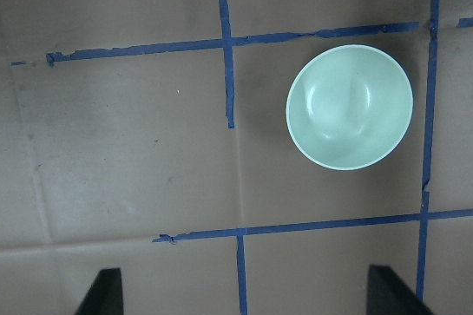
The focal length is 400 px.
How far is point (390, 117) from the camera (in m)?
0.45
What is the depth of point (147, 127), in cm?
48.1
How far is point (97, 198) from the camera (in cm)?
50.1
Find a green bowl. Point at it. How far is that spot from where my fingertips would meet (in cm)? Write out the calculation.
Where the fingertips would meet: at (243, 279), depth ≈ 16.0 cm
Green bowl: at (351, 98), depth ≈ 47.3 cm
Ahead = object depth - fingertip depth = 47.3 - 16.0 = 31.3 cm
Right of the fingertips ≈ 14.8 cm
Down from the fingertips ≈ -9.5 cm
Total distance = √(ahead² + right² + down²) = √(31.3² + 14.8² + (-9.5)²) = 35.9 cm
